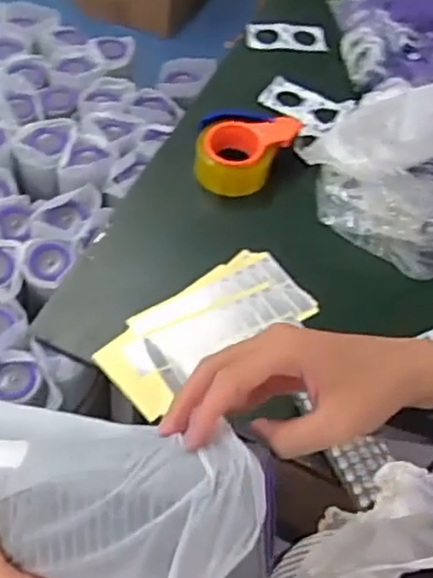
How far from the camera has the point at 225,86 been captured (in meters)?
1.074

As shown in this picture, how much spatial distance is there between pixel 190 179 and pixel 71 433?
60.5cm

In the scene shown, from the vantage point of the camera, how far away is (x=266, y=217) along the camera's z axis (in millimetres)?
953

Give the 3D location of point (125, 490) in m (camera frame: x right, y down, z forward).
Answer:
(-0.048, 0.105, 0.351)

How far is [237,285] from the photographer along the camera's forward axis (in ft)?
2.765

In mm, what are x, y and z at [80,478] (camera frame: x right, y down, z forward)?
(-73, 101, 357)

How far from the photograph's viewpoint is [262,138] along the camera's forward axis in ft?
3.055

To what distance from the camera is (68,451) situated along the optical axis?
37.2 centimetres

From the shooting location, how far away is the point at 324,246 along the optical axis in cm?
91.7

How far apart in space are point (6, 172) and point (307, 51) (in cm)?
55.8

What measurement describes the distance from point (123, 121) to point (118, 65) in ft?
0.593

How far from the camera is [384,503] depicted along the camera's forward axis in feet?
1.705

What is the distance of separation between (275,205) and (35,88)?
0.540 meters

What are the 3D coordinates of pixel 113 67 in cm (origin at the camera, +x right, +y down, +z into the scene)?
(-19.9, -42.5, 126.6)

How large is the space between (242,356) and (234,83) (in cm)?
79.4

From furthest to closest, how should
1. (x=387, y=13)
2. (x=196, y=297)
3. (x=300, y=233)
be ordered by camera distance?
(x=387, y=13), (x=300, y=233), (x=196, y=297)

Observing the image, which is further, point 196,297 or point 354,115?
point 354,115

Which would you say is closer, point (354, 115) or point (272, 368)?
point (272, 368)

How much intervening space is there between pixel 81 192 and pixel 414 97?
496mm

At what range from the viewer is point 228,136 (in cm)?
94.7

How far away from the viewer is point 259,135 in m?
0.931

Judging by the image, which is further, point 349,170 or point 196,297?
point 349,170

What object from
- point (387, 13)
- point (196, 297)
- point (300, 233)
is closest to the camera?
point (196, 297)
